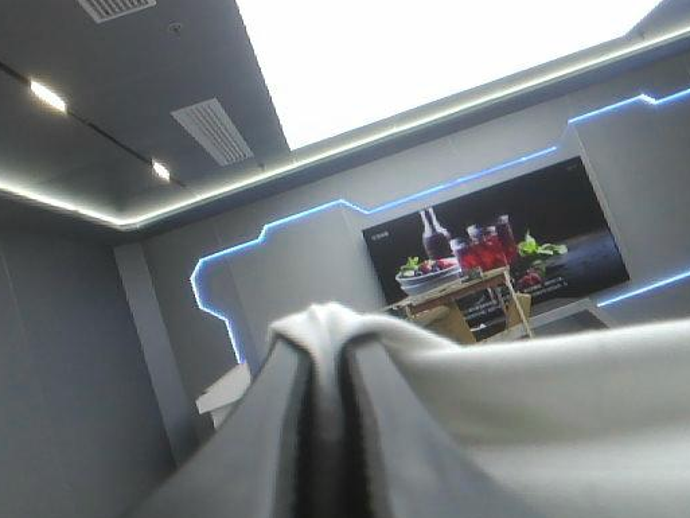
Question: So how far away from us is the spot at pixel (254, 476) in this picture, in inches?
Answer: 2.9

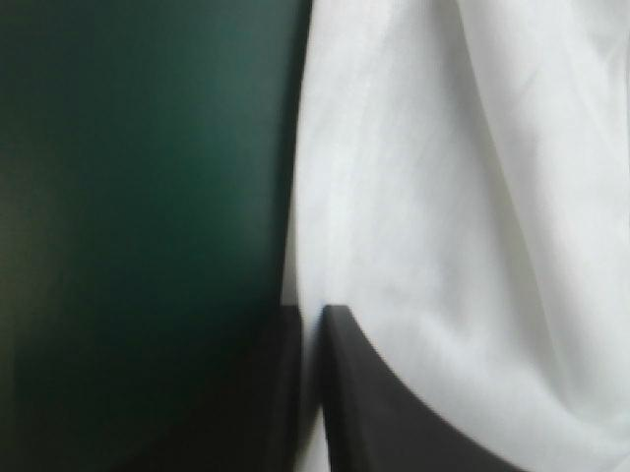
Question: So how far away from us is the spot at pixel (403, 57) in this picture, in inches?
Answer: 5.2

